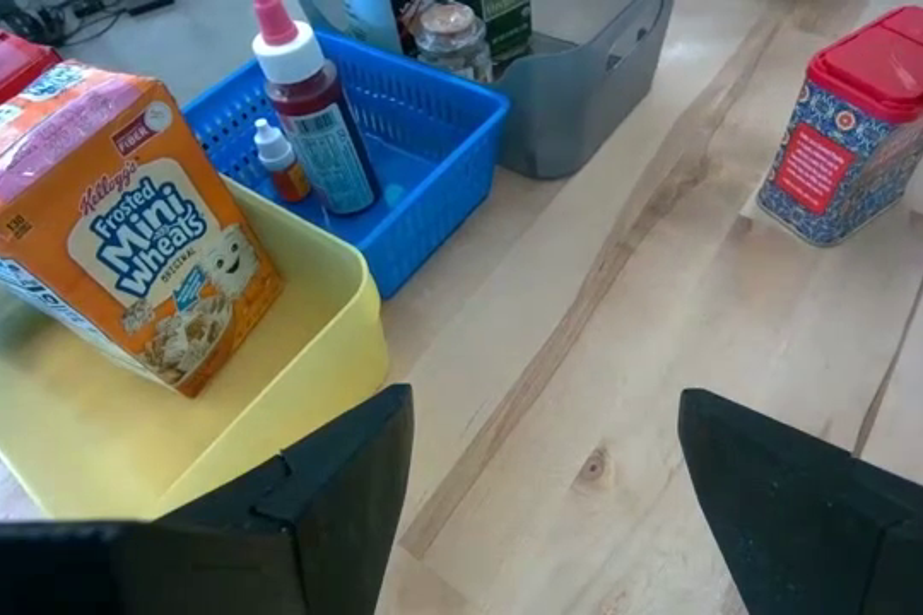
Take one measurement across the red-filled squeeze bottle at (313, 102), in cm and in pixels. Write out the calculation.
Physical size ≈ 3.2 cm
Edges: (279, 116), (343, 92)
Size in pixels = √((343 − 279)² + (116 − 92)²) = 68 px
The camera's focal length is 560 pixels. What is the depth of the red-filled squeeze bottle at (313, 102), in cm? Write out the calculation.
Depth = focal length × physical size / size in pixels = 560 × 3.2 / 68 = 26.4 cm
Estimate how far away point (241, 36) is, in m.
2.006
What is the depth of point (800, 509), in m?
0.070
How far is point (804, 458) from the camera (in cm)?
7.4
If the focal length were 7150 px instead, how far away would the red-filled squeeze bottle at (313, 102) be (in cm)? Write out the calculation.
Depth = focal length × physical size / size in pixels = 7150 × 3.2 / 68 = 336.5 cm
